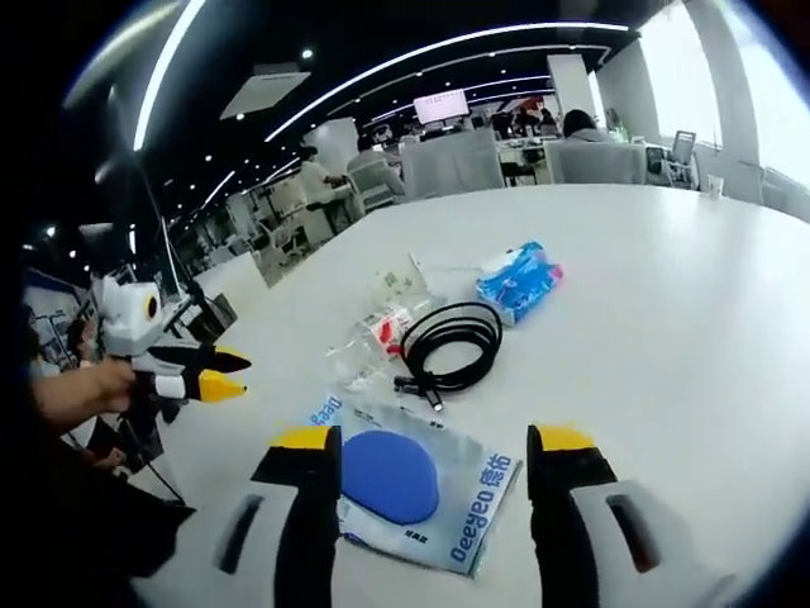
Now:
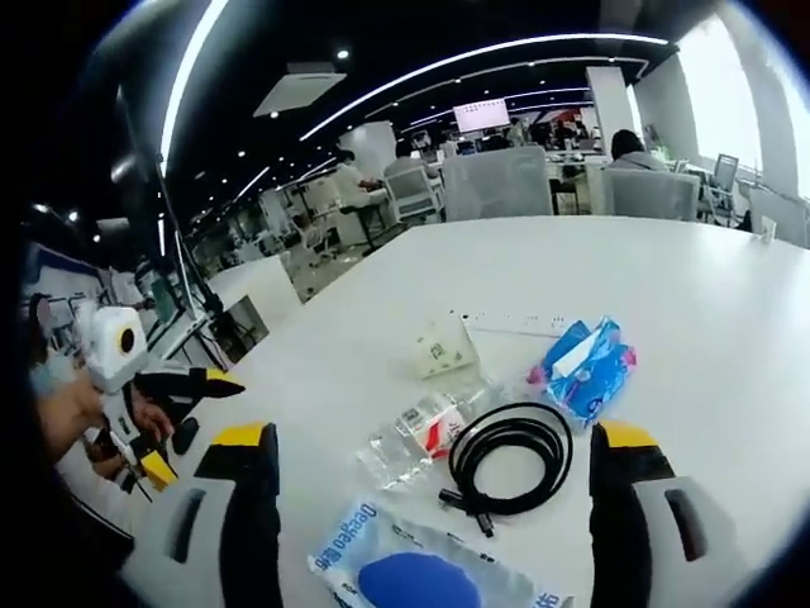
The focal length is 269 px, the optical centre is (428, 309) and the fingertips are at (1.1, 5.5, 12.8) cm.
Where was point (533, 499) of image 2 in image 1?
[473, 371]
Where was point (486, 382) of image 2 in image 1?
[431, 294]
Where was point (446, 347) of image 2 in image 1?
[397, 275]
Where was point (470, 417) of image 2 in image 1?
[417, 316]
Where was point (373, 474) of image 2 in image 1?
[339, 374]
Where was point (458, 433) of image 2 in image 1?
[407, 329]
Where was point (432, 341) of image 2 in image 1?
[386, 272]
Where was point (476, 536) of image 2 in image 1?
[427, 410]
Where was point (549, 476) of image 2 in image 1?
[486, 356]
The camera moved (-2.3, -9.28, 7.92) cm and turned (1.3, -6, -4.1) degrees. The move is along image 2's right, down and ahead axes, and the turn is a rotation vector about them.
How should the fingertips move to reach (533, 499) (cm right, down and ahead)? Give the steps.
Same point in image 1: (473, 371)
Lens distortion: too large to triangulate
Depth ≈ 17.8 cm
Right of the camera ≈ 9.2 cm
Down from the camera ≈ 16.7 cm
Offset = (right, down, depth) − fingertips = (9.2, 16.7, 17.8) − (1.1, 5.5, 12.8) = (8.1, 11.2, 5.0) cm
If I closed now, would that point be between the fingertips? no
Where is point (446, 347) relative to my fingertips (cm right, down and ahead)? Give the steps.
Same point in image 1: (397, 275)
Lens distortion: small
Corrected for the turn = (397, 275) rotated by (-1.3, 6, 4.1) degrees = (428, 280)
Parallax in y = 280 − 347 = -67 px
Pixels from centre = 280 − 309 = -29 px
Depth = (focal length × move down − pixels from centre × move ahead) / parallax = (269 × (-9.28) − (-29) × 7.92) / (-67) = (-2496.32 − (-229.68)) / (-67) = -2266.64 / (-67) = 33.8 cm
Right of the camera = (x − centre x) × depth / focal length = (446 − 428) × 33.8 / 269 = 2.3 cm
Down from the camera = (y − centre y) × depth / focal length = (347 − 309) × 33.8 / 269 = 4.8 cm
Offset = (right, down, depth) − fingertips = (2.3, 4.8, 33.8) − (1.1, 5.5, 12.8) = (1.2, -0.7, 21.0) cm
If I closed now, would that point be between the fingertips? no
